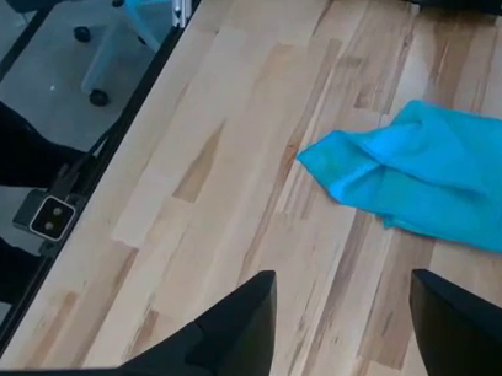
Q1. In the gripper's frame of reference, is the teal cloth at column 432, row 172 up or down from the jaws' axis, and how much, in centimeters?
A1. It's 4.6 cm down in the gripper's frame.

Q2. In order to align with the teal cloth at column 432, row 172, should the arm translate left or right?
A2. Right!

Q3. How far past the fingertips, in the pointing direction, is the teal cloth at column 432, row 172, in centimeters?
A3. About 31.0 cm, forward only.

